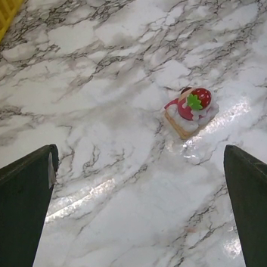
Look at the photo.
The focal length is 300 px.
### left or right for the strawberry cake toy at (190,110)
right

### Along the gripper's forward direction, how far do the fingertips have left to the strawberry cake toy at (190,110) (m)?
approx. 0.112 m

